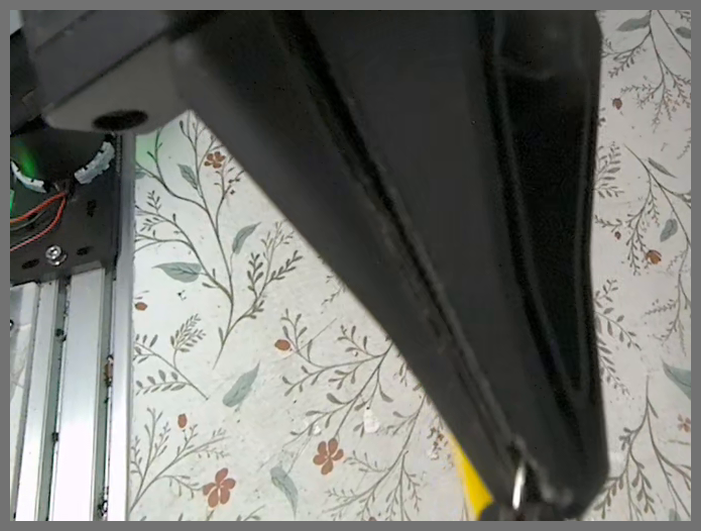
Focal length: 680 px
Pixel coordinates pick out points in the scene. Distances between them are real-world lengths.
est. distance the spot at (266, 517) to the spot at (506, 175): 394 mm
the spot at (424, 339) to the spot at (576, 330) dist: 26 mm
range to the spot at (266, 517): 446 mm
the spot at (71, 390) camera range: 510 mm
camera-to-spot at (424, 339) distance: 94 mm
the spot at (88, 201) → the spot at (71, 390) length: 134 mm
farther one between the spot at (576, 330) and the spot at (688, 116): the spot at (688, 116)
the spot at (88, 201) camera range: 569 mm
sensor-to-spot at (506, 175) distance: 85 mm
